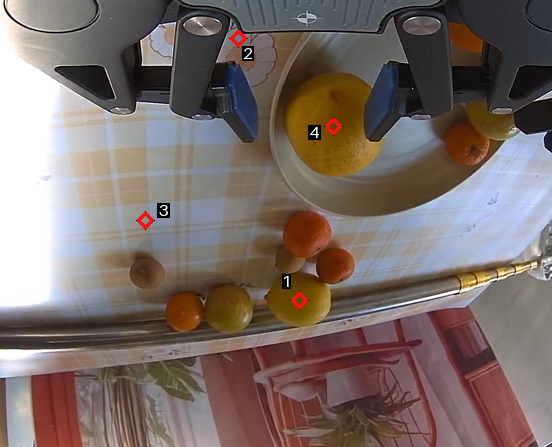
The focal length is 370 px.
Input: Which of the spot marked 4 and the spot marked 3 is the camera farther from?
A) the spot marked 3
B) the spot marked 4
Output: A) the spot marked 3
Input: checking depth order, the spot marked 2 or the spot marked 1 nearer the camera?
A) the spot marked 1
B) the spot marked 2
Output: B) the spot marked 2
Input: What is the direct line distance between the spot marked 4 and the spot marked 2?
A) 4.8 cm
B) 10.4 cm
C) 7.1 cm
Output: C) 7.1 cm
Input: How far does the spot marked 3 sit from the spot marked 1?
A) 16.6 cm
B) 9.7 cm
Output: A) 16.6 cm
